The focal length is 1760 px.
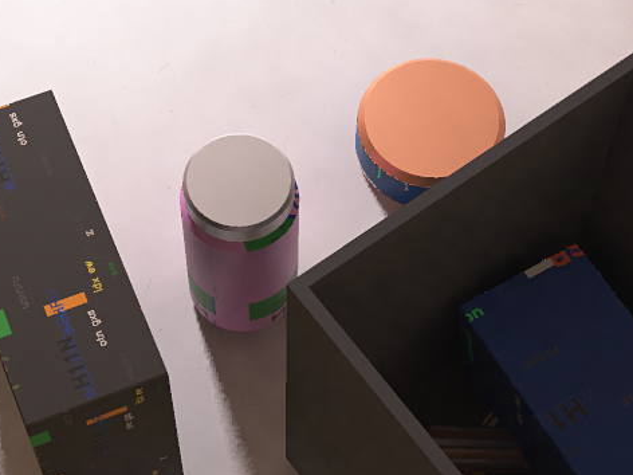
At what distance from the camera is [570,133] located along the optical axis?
81.3 cm

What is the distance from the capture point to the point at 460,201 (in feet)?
2.586

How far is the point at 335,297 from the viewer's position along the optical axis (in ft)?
2.557

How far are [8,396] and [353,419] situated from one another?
255 millimetres

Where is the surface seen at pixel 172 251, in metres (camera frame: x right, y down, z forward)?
(-0.082, 0.008, 0.998)

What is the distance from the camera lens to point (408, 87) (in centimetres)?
100.8

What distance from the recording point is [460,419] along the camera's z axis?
952 millimetres

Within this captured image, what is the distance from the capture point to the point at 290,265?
929 mm

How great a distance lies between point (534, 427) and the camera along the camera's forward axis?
33.48 inches

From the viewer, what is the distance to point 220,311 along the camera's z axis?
95.2 cm

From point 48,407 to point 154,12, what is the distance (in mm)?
391

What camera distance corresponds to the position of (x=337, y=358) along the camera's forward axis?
0.746m

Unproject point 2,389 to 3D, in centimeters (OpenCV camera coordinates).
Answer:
(-17.1, 8.3, 95.9)

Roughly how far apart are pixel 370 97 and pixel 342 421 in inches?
10.41

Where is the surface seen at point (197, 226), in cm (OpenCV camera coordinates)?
(-6.0, -0.6, 88.4)

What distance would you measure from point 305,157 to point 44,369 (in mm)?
318
